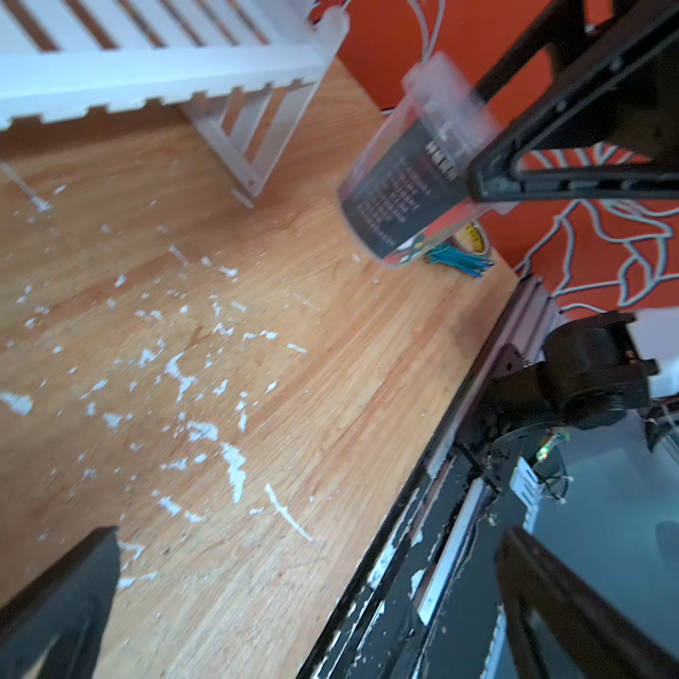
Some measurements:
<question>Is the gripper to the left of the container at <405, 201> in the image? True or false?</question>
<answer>True</answer>
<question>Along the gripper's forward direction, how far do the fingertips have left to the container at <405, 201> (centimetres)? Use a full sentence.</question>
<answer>Counting only the direction the gripper points, the container at <405, 201> is ahead of the jaw tips by 11.4 centimetres.</answer>
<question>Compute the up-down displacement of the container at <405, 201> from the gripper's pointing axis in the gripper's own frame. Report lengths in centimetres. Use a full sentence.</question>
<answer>In tool coordinates, the vertical delta from the gripper's pointing axis to the container at <405, 201> is 5.8 centimetres up.</answer>
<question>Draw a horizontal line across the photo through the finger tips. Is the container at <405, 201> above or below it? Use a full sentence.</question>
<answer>In the photo, the container at <405, 201> is above the finger tips.</answer>
